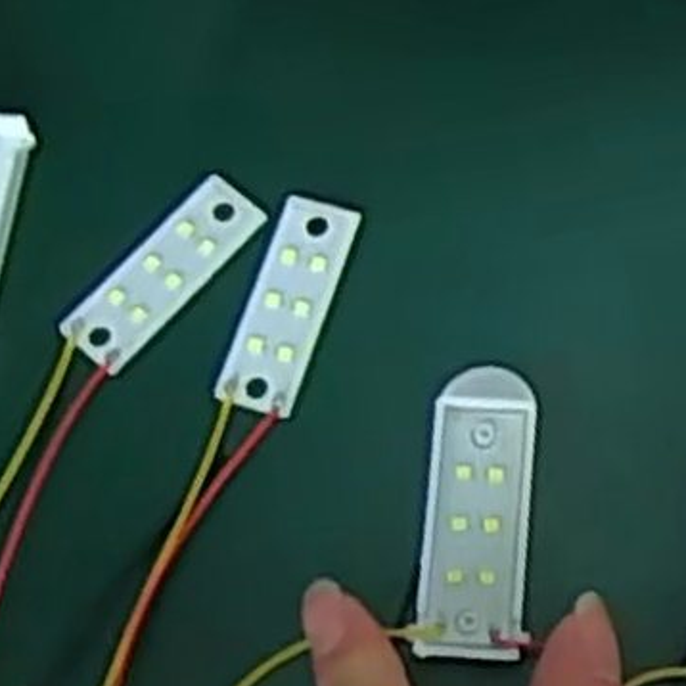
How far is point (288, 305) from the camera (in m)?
0.303
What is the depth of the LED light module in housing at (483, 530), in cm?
28.8
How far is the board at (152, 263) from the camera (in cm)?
30.8
